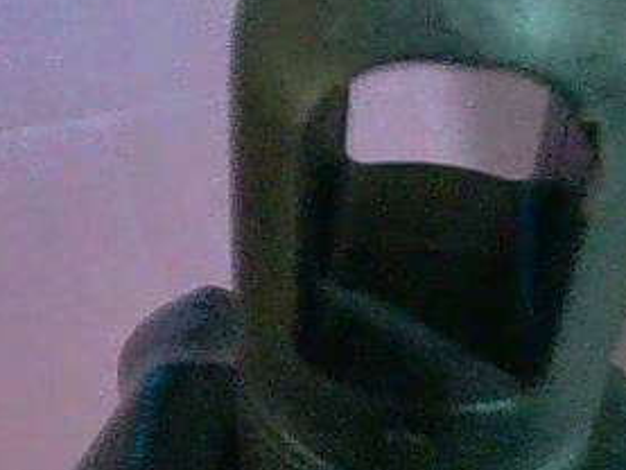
Operator: What's the range from the camera to the spot at pixel <132, 5>? In mm, please. Tell me briefly.
Robot: The spot at pixel <132, 5> sits 358 mm from the camera.
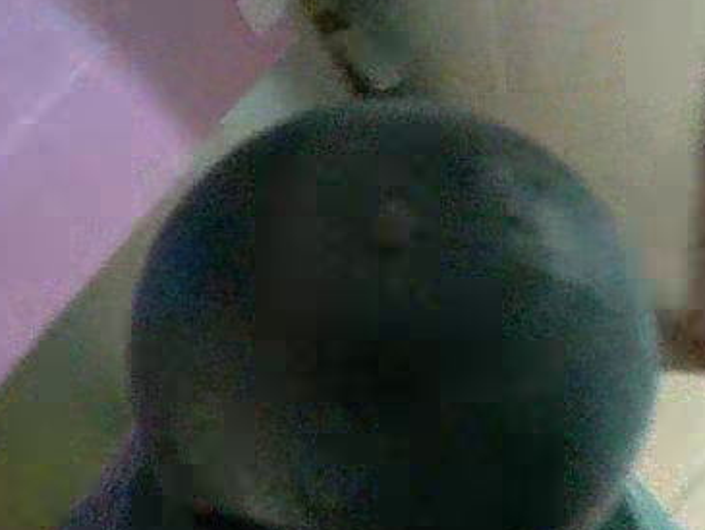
Operator: What's the range from the camera to the spot at pixel <636, 49>? In mm, please. Tell me briefly.
Robot: The spot at pixel <636, 49> sits 464 mm from the camera.
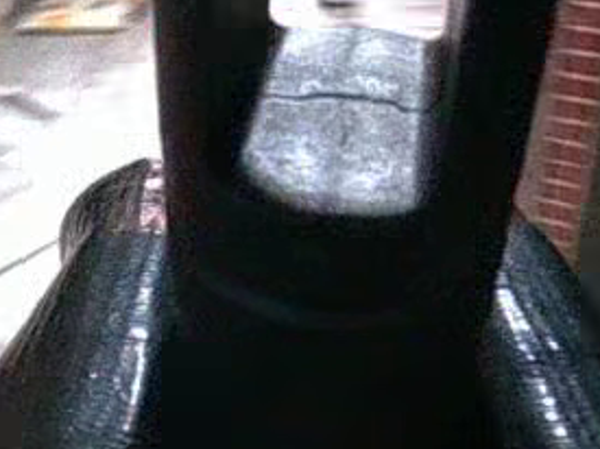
Operator: What's the range from the camera to the spot at pixel <302, 123>? In mm, please. Tell me briefly.
Robot: The spot at pixel <302, 123> sits 65 mm from the camera.
